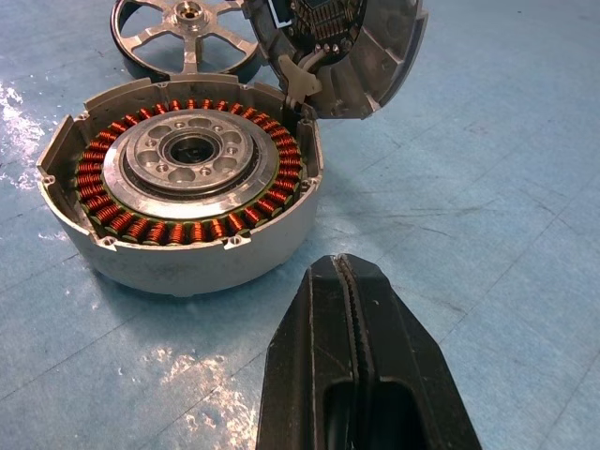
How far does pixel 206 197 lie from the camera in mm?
119

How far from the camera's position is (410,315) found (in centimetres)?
7.4

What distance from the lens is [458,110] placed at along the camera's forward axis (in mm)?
209

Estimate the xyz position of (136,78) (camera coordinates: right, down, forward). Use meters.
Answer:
(-0.090, -0.084, 0.207)

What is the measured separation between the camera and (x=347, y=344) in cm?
6.6

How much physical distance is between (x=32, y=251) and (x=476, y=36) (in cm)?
31.0

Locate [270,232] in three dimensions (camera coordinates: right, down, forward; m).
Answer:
(-0.007, 0.002, 0.108)

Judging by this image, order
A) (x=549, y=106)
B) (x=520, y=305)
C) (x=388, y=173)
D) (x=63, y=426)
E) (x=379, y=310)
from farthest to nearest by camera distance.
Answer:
1. (x=549, y=106)
2. (x=388, y=173)
3. (x=520, y=305)
4. (x=63, y=426)
5. (x=379, y=310)

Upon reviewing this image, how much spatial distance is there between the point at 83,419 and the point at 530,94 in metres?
0.272

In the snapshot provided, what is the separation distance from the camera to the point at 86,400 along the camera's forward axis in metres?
0.105

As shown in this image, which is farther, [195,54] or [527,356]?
[195,54]

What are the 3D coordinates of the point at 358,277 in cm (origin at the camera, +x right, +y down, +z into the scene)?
(1.4, 1.1, 8.1)

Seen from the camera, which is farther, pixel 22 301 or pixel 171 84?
pixel 171 84

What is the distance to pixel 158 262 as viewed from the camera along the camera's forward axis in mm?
102

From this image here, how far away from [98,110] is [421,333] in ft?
0.458

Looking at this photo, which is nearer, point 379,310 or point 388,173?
point 379,310

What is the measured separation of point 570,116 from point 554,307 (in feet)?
0.453

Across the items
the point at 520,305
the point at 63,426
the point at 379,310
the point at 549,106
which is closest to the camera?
the point at 379,310

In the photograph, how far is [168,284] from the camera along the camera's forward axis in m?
0.110

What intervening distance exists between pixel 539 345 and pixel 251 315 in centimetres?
9.7

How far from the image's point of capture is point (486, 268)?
0.141 metres

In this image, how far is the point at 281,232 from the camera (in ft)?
0.370

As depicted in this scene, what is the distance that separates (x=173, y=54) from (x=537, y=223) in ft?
0.727
